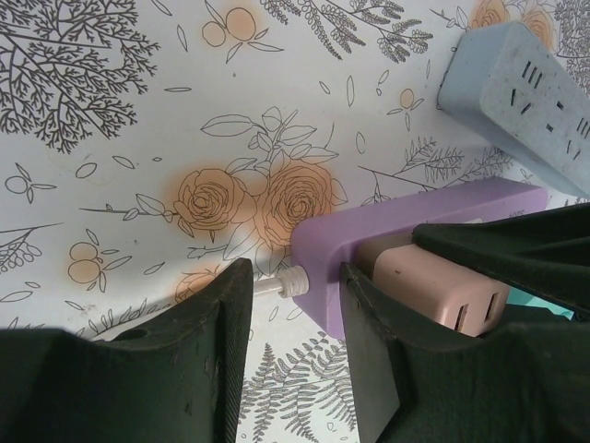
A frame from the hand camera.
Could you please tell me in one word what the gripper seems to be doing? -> Grasping
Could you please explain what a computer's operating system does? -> It manages the computer's hardware and lets other programs run.
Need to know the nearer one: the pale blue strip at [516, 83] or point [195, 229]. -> Point [195, 229]
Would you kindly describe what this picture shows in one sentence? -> Dark gripper fingers are positioned around a purple object and a pinkish-beige slotted block, with a pale grey-blue slotted block nearby on a white surface printed with leaves and orange flowers.
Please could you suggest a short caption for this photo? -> Gripper over a floral-patterned surface
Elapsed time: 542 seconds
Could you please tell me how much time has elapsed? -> 542 seconds
